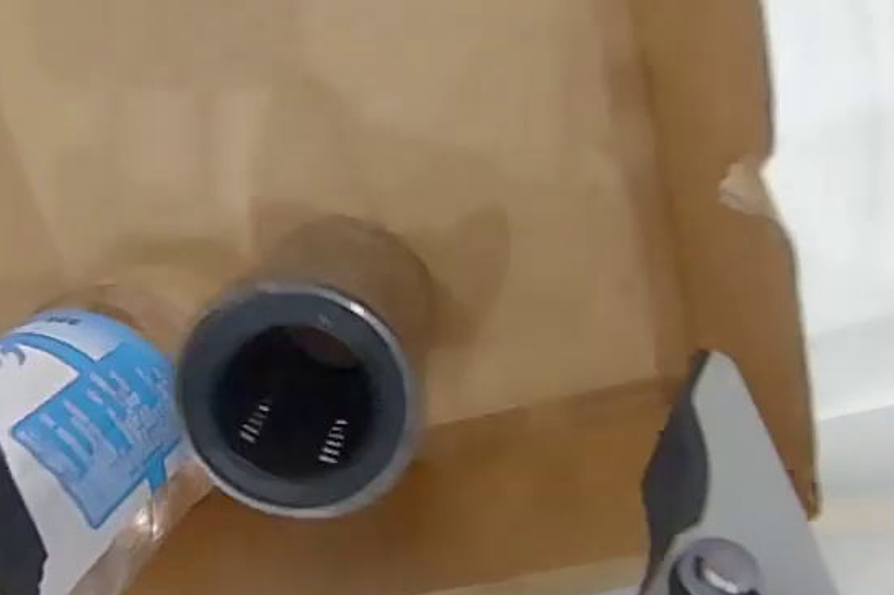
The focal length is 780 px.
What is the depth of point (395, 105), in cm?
20.2
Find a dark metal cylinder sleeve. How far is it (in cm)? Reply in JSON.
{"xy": [297, 370], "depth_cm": 17.6}
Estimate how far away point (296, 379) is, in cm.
17.5
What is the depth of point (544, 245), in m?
0.210
